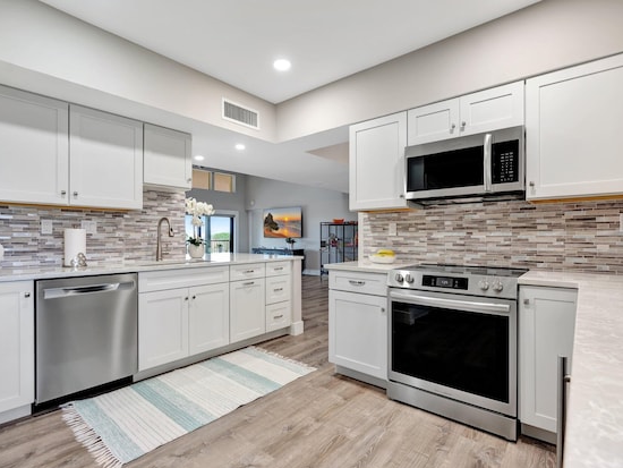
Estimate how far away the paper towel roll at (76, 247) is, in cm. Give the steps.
Endpoints: (74, 228), (74, 267)
Actual size ≈ 31.8 cm
Apparent size = 267 - 228 = 39 px
Focal length ≈ 340 px
Depth = focal length × actual size / apparent size = 340 × 31.8 / 39 = 277.2 cm
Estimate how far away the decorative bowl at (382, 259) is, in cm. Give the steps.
Endpoints: (369, 257), (395, 259)
Actual size ≈ 22.1 cm
Apparent size = √((395 - 369)² + (259 - 257)²) = 26 px
Depth = focal length × actual size / apparent size = 340 × 22.1 / 26 = 289.0 cm
